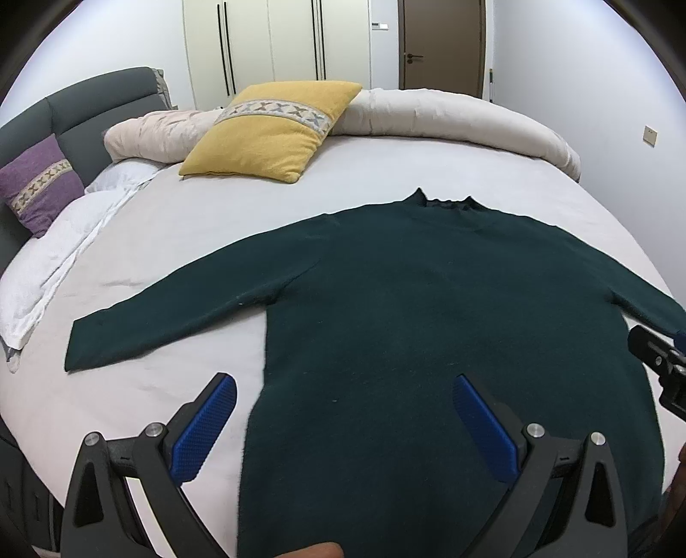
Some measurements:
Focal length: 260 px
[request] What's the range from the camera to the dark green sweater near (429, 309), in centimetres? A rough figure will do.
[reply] 24
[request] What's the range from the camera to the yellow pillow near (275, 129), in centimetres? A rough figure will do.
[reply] 53
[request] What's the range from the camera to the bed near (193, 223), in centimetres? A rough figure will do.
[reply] 44
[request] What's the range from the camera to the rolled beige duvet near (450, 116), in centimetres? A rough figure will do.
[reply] 63
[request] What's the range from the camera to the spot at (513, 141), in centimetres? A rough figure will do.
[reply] 63
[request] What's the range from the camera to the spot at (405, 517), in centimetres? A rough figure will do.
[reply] 13
